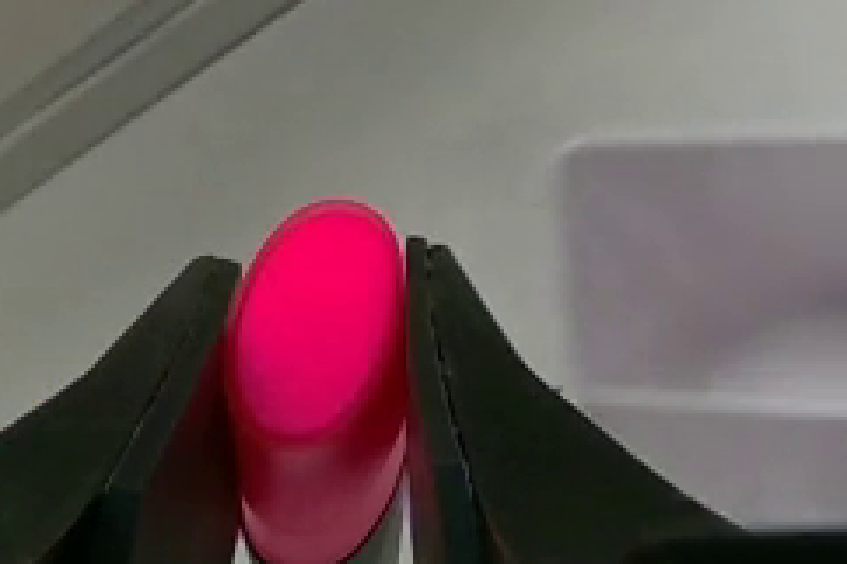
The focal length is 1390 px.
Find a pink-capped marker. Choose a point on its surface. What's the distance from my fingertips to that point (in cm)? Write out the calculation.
Where the fingertips would meet: at (325, 280), depth ~ 14.9 cm
Pink-capped marker: at (316, 327), depth ~ 12.1 cm
Ahead = object depth - fingertip depth = 12.1 - 14.9 = -2.8 cm
Right of the fingertips ~ 0.0 cm
Down from the fingertips ~ 0.1 cm
Distance = sqrt(ahead**2 + right**2 + down**2) = sqrt((-2.8)**2 + 0.0**2 + 0.1**2) = 2.8 cm
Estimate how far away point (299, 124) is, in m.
0.467
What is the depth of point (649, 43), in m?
0.421
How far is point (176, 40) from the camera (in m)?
0.503
